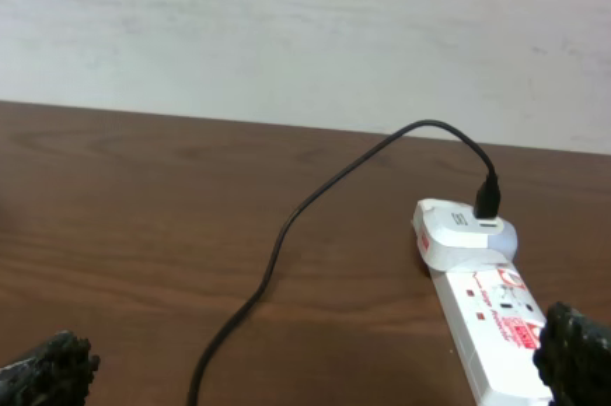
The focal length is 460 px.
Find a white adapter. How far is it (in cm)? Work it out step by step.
Pixel: (467, 245)
Edge pixels: (448, 323), (530, 295)
Size in the image = sqrt((530 - 448)**2 + (323 - 295)**2) = 87 px
Real size ~ 6.5 cm
Distance from the camera = focal length * real size / size in the image = 460 * 6.5 / 87 = 34.4 cm
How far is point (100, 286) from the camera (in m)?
0.34
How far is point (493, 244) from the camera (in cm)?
33.4
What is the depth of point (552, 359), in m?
0.08
